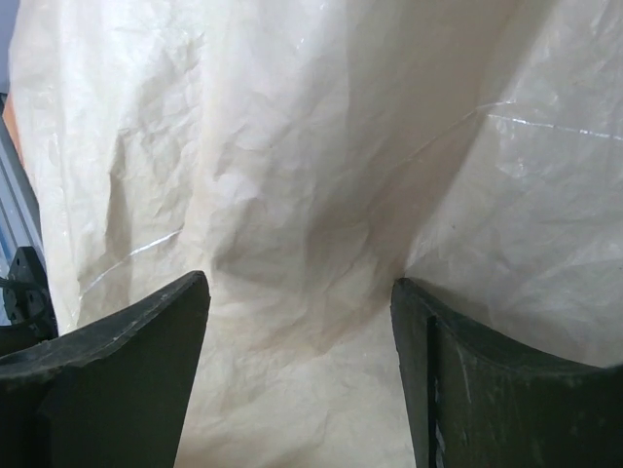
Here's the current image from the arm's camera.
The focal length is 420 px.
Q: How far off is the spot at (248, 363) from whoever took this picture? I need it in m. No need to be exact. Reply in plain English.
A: From the lens, the spot at (248, 363) is about 0.19 metres away.
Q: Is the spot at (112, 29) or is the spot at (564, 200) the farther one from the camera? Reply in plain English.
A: Between the spot at (112, 29) and the spot at (564, 200), the one lying at greater depth is the spot at (112, 29).
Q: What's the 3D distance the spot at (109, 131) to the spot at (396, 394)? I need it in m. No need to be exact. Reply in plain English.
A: The spot at (109, 131) and the spot at (396, 394) sit about 0.14 metres from each other.
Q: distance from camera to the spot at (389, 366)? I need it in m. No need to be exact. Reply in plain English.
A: The estimated depth of the spot at (389, 366) from the camera is 0.16 metres.
